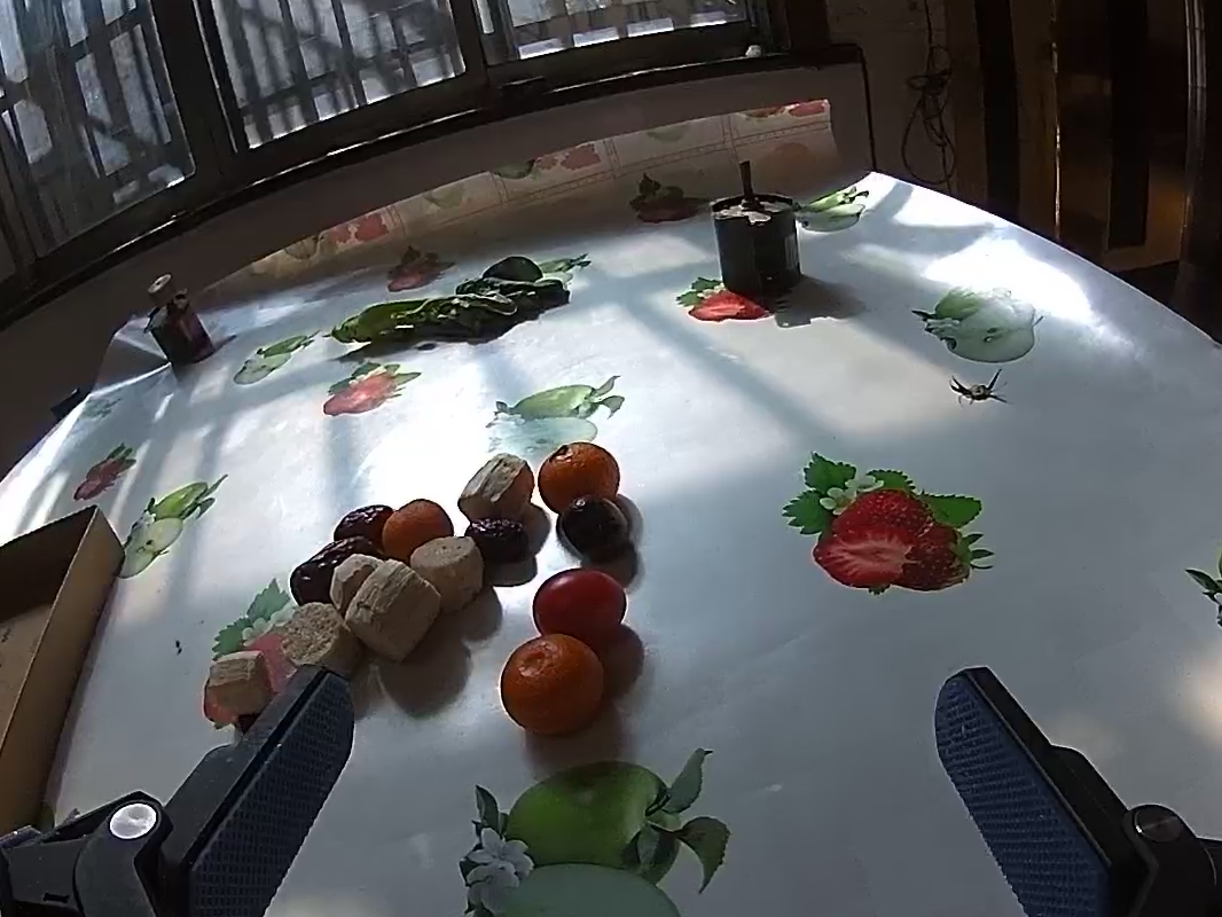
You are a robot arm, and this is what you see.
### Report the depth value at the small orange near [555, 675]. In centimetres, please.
20.9

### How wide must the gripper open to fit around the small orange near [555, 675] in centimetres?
3.3

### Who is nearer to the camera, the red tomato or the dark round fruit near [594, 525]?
red tomato

